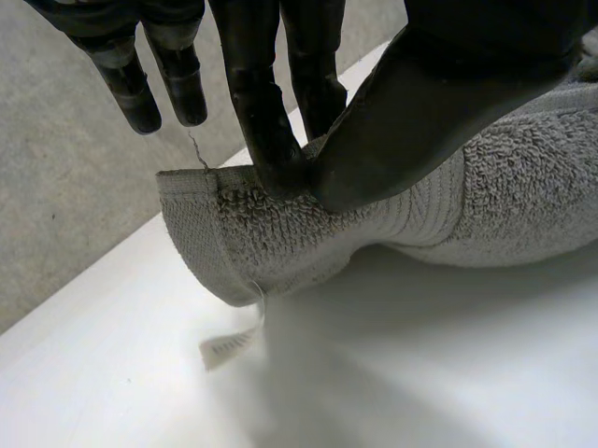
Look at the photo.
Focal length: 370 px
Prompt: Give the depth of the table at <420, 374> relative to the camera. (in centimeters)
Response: 19.3 centimeters.

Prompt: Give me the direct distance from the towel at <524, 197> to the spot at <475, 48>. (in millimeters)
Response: 135 millimeters.

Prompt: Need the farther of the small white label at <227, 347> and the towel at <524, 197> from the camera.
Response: The small white label.

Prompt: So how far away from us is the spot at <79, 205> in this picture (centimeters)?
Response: 61.2 centimeters.

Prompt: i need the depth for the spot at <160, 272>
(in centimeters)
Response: 46.9 centimeters.

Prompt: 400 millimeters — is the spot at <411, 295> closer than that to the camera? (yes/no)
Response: Yes.

